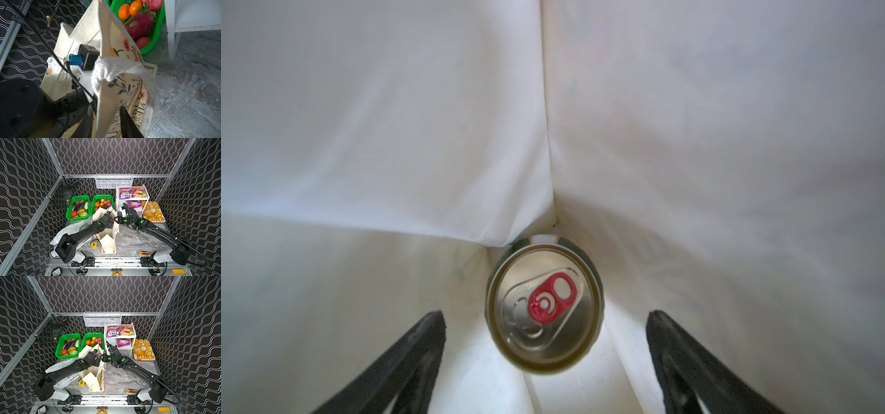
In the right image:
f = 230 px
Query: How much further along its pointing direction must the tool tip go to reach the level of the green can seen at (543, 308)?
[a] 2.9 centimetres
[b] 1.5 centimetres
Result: b
